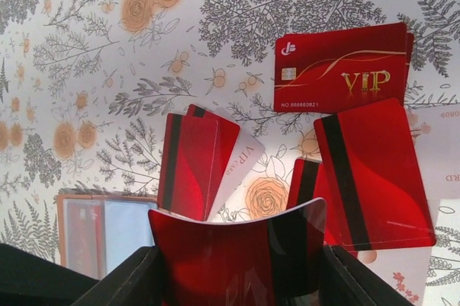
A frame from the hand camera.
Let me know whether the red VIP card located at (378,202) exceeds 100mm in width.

no

